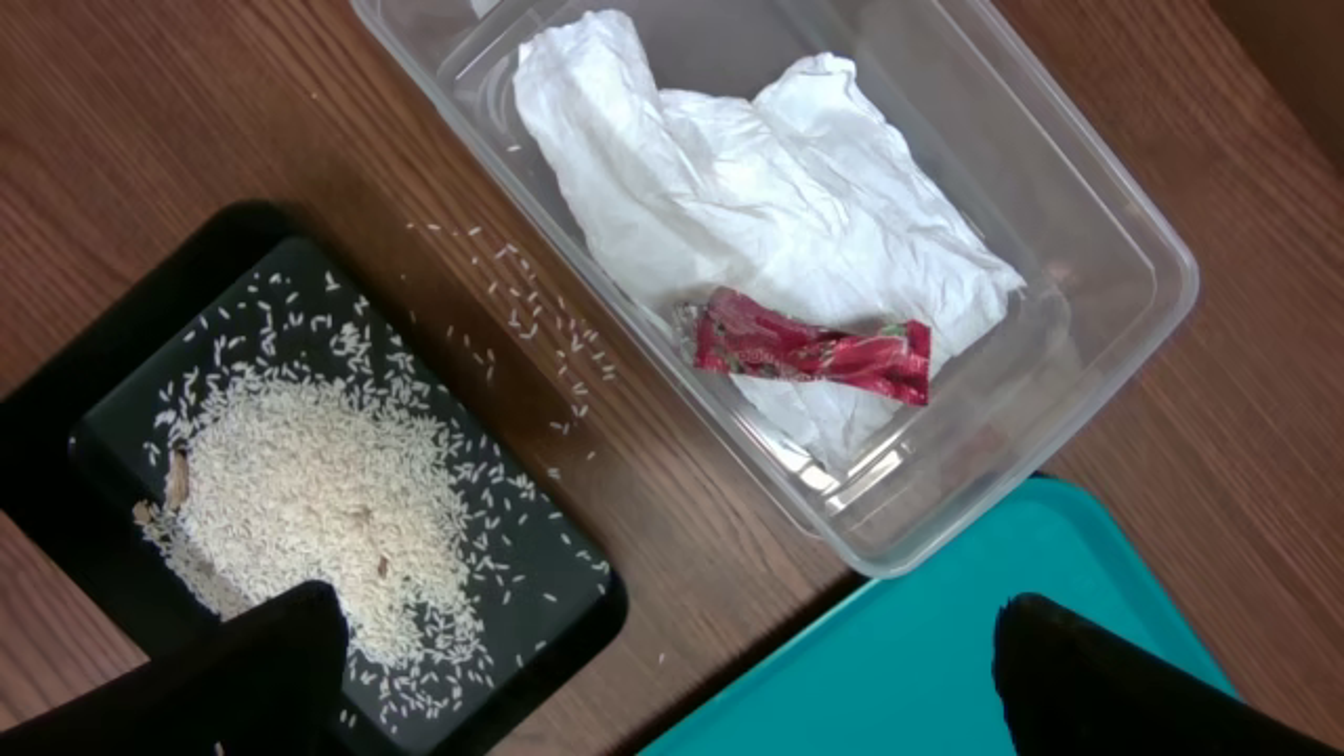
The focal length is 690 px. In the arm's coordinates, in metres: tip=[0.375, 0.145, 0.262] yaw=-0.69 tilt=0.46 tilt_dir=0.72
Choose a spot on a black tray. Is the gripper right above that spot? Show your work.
Black tray: at (76, 418)
Spot straight below the gripper: (630, 440)
Error right in the image ~ -0.285 m
Error up in the image ~ 0.009 m
Image right, in the arm's axes = (cos(yaw), sin(yaw)) = (cos(-0.69), sin(-0.69)) = (0.771, -0.637)
Image up, in the arm's axes = (-sin(yaw), cos(yaw)) = (0.637, 0.771)
Move = error right * image right + error up * image up = -0.285 * (0.771, -0.637) + 0.009 * (0.637, 0.771) = (-0.214, 0.188) m
New position = tip + move = (0.375, 0.145) + (-0.214, 0.188) = (0.161, 0.333) m
Length of the move = sqrt((-0.214)**2 + 0.188**2) = 0.285 m
Lined up (within 0.02 m)? 0.285 >= 0.02, so no
